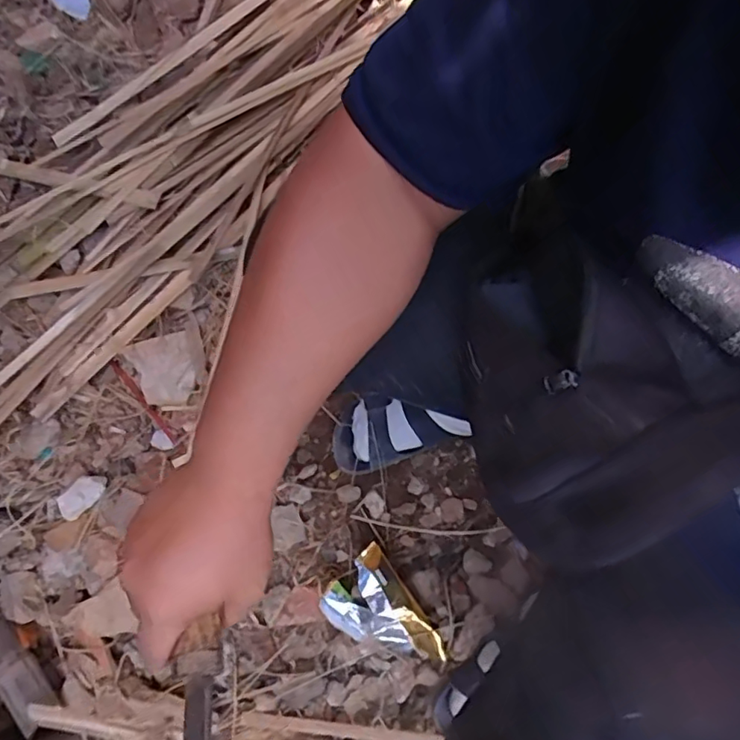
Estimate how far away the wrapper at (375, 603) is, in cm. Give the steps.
Opposite edges: (366, 547), (444, 663)
Real span ~ 16.7 cm
Apparent span = sqrt((444 - 366)**2 + (663 - 547)**2) = 140 px
Focal length ~ 560 px
Distance from the camera = focal length * real span / apparent span = 560 * 16.7 / 140 = 66.8 cm
